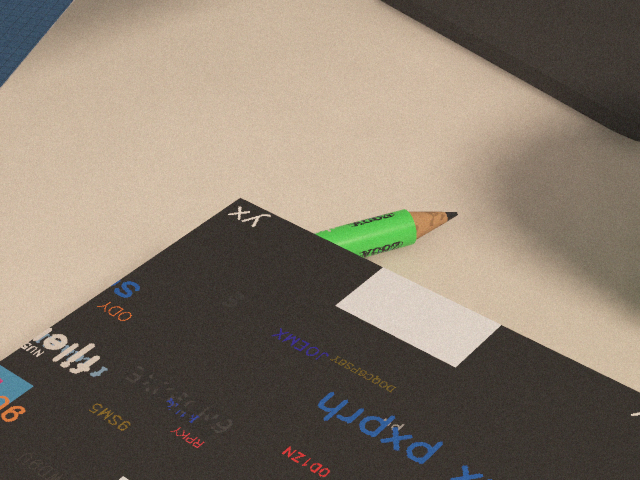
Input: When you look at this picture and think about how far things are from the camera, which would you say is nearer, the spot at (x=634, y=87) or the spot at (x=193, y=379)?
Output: spot at (x=193, y=379)
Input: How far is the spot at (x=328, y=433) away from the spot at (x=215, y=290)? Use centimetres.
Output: 5.1
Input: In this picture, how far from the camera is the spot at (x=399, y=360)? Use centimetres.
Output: 30.8
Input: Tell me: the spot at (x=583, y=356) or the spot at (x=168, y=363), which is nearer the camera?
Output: spot at (x=168, y=363)
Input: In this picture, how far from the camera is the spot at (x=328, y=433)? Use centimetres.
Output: 29.0
